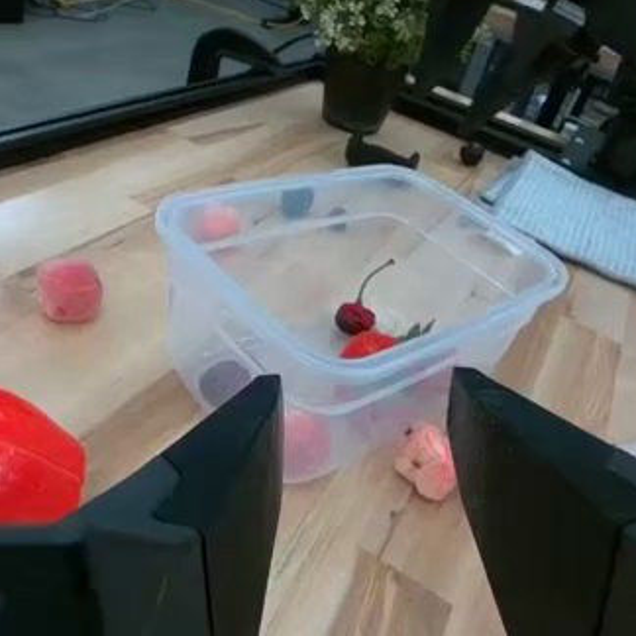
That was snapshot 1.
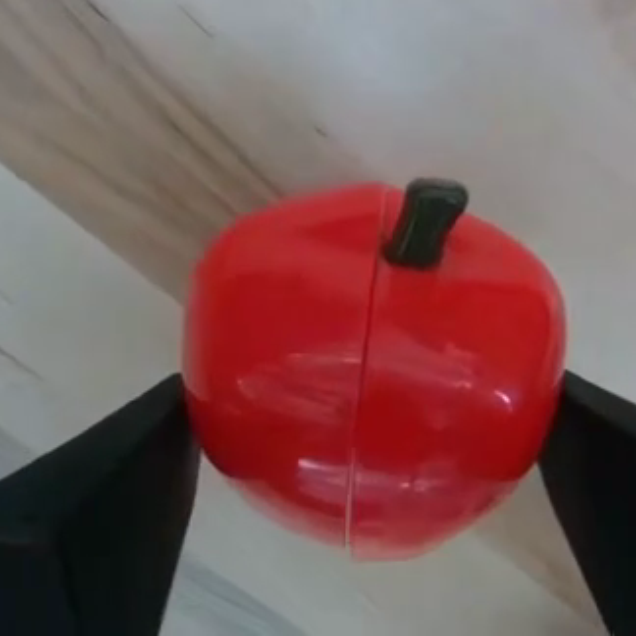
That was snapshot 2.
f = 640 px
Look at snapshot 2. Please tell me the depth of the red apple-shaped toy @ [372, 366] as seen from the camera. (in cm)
7.9
